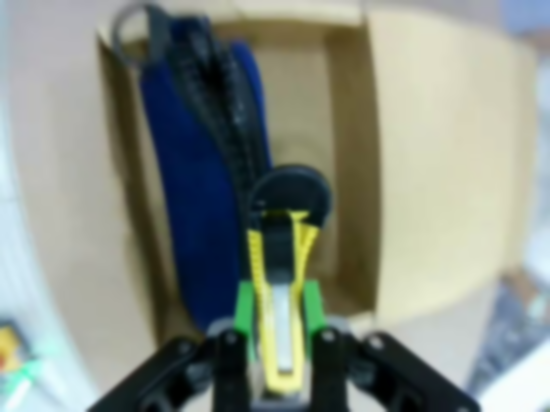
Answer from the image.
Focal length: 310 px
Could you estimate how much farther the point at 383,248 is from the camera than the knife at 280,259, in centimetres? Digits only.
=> 10.3
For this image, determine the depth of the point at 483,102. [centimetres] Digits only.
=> 21.9
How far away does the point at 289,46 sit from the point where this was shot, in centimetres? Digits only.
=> 25.6
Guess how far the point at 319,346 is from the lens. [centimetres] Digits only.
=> 9.9
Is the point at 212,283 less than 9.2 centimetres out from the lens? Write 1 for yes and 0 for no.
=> 0
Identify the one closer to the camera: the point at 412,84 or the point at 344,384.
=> point at 344,384
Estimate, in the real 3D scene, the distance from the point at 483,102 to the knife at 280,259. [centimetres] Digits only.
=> 23.4
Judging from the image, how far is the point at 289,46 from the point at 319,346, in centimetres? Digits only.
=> 25.3
